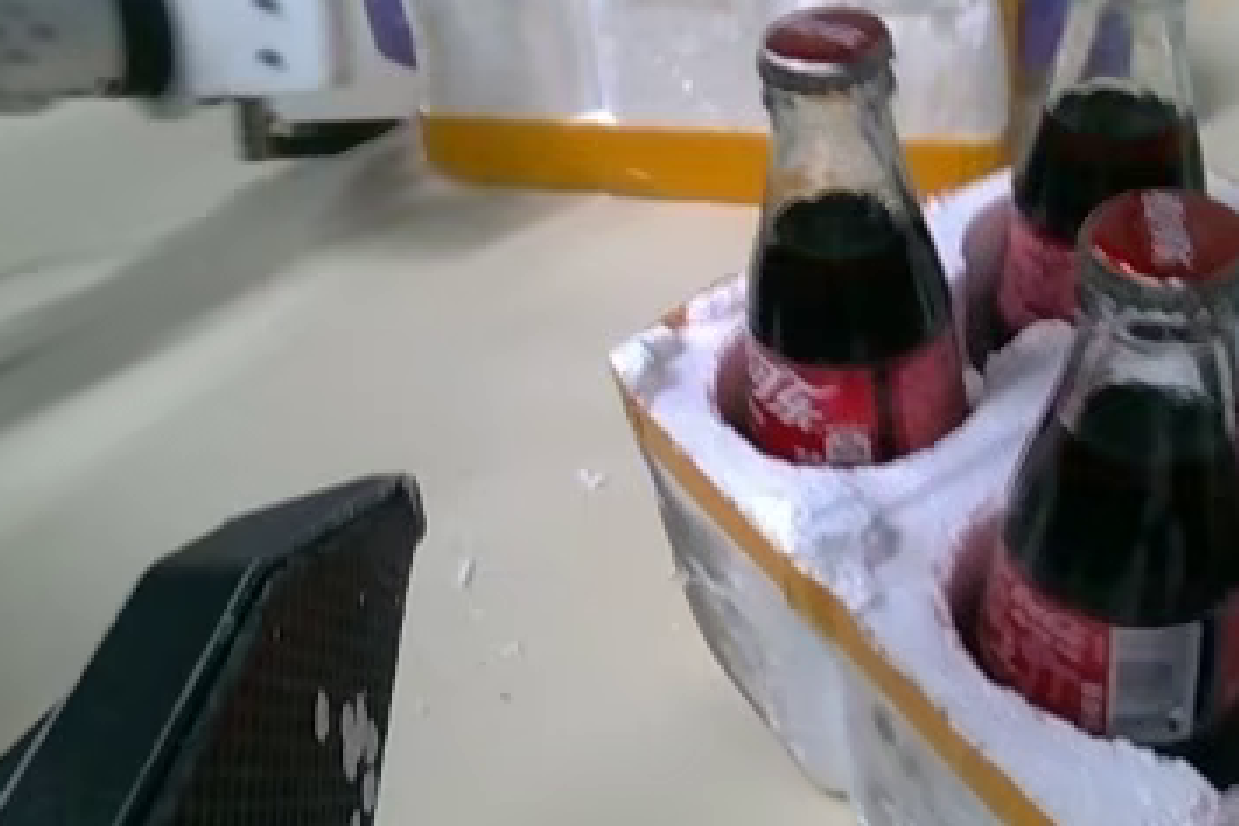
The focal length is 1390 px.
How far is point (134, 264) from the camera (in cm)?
58.8
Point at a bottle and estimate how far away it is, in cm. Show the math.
Location: (855, 344)
Opposite edges: (852, 465), (870, 14)
Size in pixels = sqrt((870 - 852)**2 + (465 - 14)**2) = 451 px
Actual size ~ 9.9 cm
Distance from the camera = focal length * actual size / size in pixels = 1390 * 9.9 / 451 = 30.5 cm
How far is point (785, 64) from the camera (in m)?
0.280
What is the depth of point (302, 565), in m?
0.078
